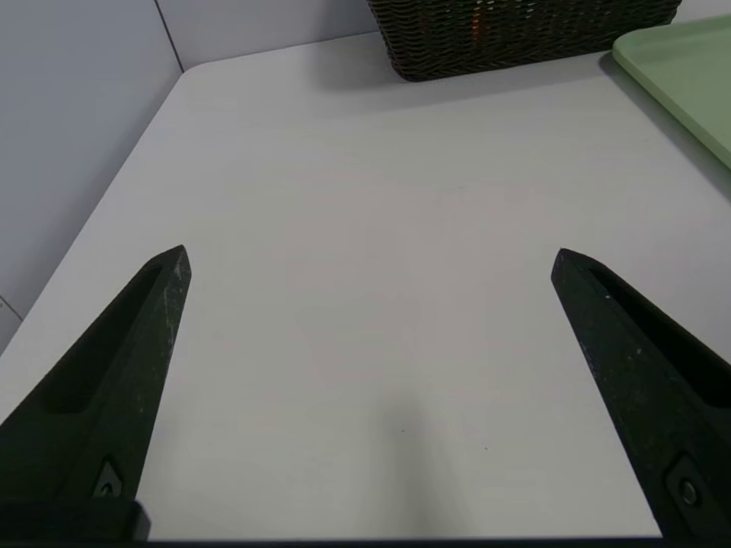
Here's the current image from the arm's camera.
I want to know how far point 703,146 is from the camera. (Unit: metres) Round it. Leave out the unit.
0.32
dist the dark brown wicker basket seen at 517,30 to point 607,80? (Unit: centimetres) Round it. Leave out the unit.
9
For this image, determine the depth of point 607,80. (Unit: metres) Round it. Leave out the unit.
0.41
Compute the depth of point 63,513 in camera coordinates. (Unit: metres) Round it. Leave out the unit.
0.06
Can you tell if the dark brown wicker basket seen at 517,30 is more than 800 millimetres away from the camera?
no
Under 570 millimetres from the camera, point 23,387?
yes
